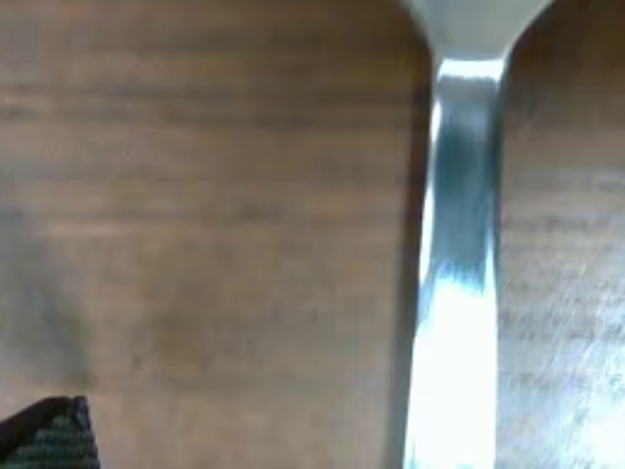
estimated depth of the spot at (281,289) = 4.0 inches
the spot at (133,294) observed depth = 4.2 inches
the spot at (555,362) to the spot at (550,316) dist = 0.3 inches
est. distance the spot at (452,116) to the spot at (343,96) = 0.5 inches
lens-to-spot at (555,362) distance = 4.0 inches
depth of the spot at (445,436) = 4.2 inches
Distance (the spot at (445,436), the spot at (133,294)) = 1.7 inches
